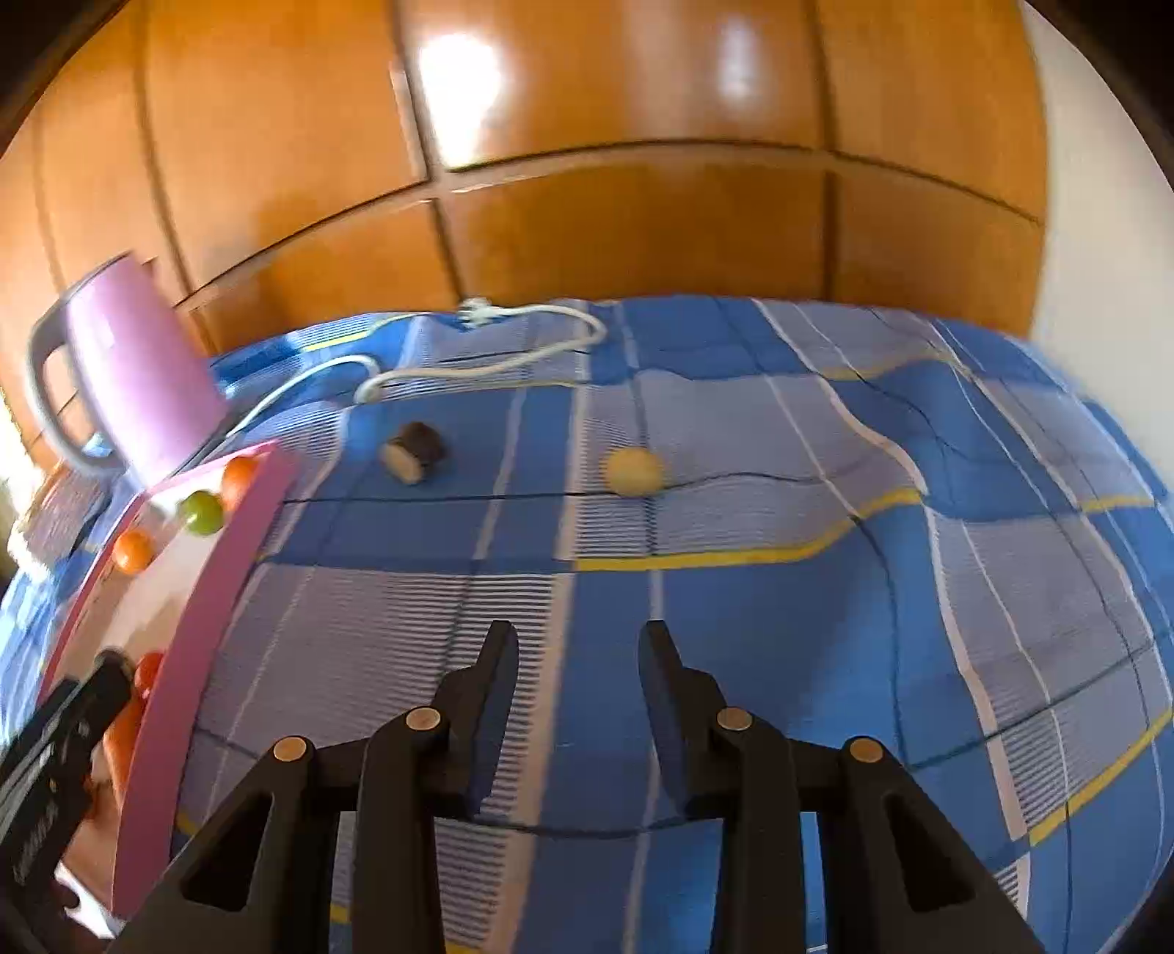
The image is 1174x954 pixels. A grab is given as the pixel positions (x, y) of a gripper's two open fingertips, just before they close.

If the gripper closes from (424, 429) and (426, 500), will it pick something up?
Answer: Yes

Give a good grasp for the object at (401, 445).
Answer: [[374, 481], [460, 439]]

